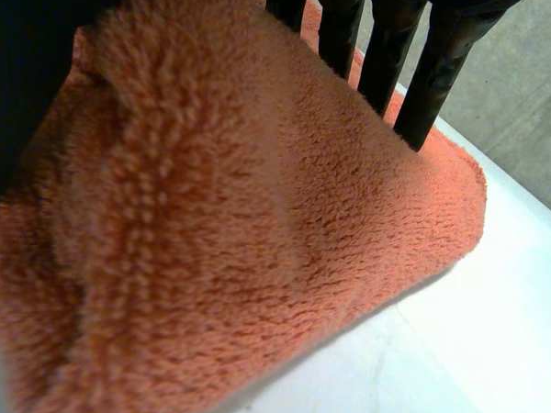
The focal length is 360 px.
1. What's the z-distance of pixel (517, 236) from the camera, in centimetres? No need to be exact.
30
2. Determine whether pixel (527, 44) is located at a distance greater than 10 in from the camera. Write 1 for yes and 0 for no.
1
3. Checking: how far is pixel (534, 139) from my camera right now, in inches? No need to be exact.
22
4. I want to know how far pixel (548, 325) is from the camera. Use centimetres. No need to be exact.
20
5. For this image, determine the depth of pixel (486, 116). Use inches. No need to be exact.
23
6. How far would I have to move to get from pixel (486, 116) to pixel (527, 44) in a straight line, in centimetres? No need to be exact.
12
